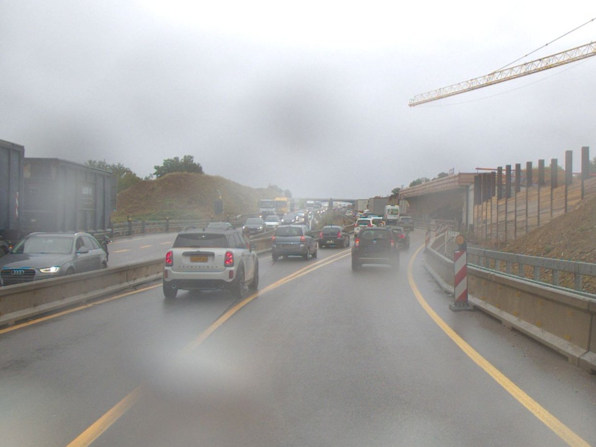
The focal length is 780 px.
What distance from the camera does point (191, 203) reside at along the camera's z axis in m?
17.3

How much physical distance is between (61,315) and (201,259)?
3.58 metres

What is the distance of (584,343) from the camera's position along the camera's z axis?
9.55 meters

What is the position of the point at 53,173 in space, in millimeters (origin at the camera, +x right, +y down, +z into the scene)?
(-8190, -1608, 26821)

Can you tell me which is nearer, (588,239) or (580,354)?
(580,354)

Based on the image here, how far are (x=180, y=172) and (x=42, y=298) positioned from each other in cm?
414

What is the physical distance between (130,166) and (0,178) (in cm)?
662

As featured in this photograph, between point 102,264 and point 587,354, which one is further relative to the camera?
point 102,264

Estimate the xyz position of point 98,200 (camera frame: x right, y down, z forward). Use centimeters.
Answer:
(-778, -86, 3114)

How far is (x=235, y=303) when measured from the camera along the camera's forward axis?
17.3 m

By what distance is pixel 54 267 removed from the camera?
18.2 metres

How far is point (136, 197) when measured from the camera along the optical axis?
56.1 feet

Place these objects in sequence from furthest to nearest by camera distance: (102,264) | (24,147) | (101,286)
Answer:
(24,147), (102,264), (101,286)

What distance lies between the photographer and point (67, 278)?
15914 mm

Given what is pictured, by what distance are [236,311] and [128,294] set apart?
4.79 meters

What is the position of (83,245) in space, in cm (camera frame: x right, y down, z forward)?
(-546, 52, 2034)

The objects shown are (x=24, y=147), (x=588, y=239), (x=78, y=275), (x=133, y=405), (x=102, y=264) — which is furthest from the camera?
(x=588, y=239)

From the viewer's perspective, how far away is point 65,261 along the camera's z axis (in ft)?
60.3

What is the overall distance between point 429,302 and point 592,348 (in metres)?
7.20

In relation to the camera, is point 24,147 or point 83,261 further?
point 24,147

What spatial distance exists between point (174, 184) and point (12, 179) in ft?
24.6

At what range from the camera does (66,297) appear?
51.6 ft

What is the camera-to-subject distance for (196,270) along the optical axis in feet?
56.4
